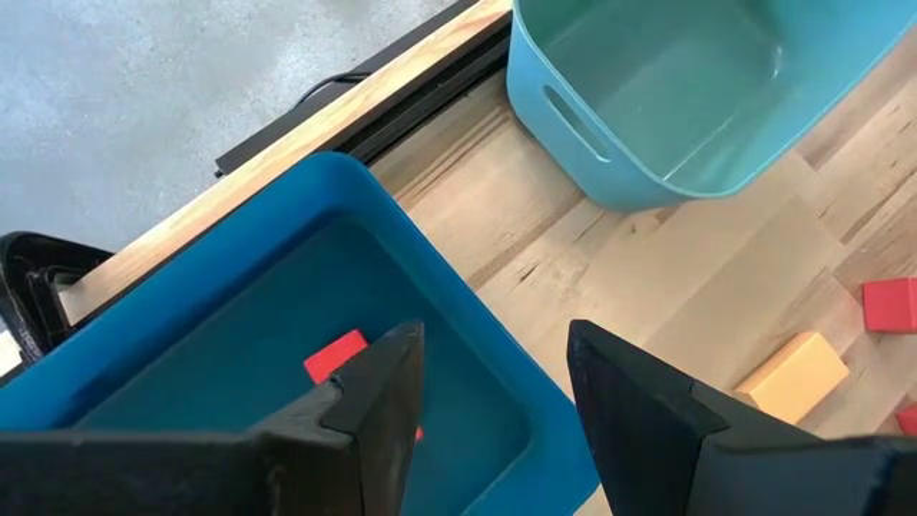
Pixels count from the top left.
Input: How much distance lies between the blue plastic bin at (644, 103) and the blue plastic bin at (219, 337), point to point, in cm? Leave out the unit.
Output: 28.5
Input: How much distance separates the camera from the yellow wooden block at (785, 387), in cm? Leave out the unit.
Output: 26.1
